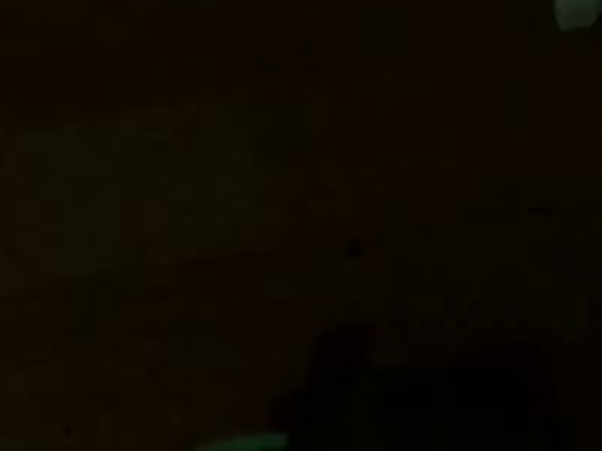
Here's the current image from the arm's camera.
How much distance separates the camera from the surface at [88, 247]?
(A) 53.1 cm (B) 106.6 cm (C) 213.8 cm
A
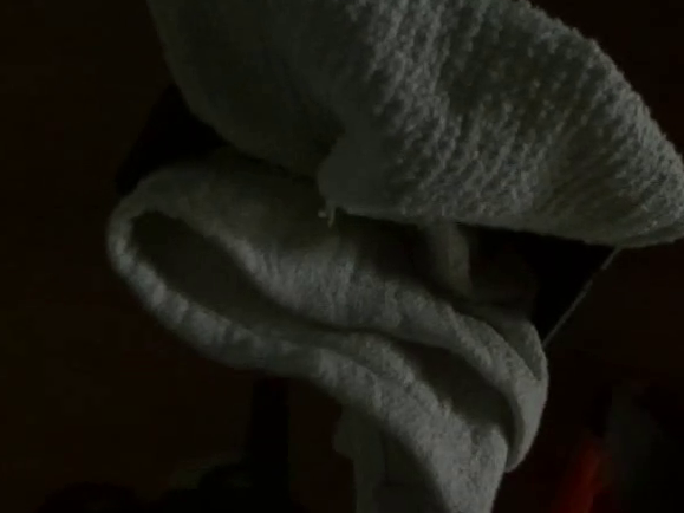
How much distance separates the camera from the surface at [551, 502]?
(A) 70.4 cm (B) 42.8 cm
B
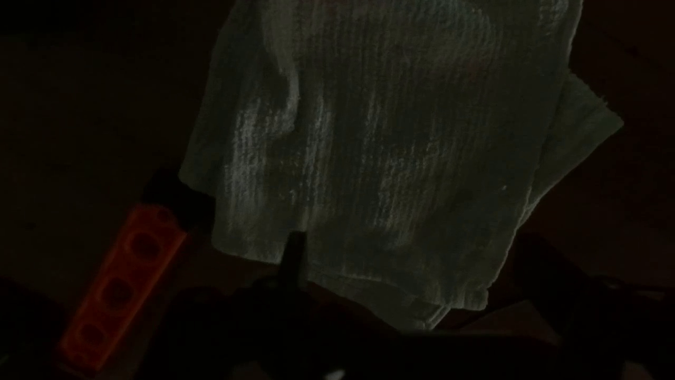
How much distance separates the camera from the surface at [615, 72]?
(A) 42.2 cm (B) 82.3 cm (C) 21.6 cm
C
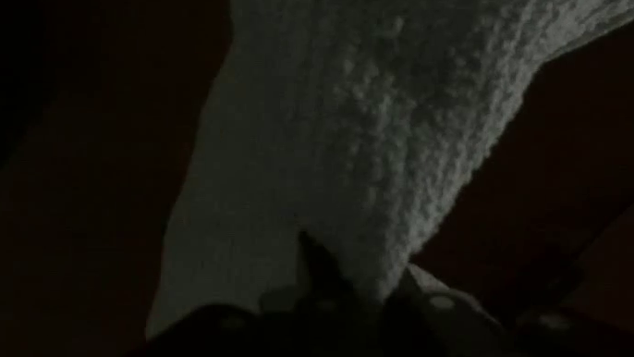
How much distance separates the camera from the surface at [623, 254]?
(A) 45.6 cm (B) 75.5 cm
A
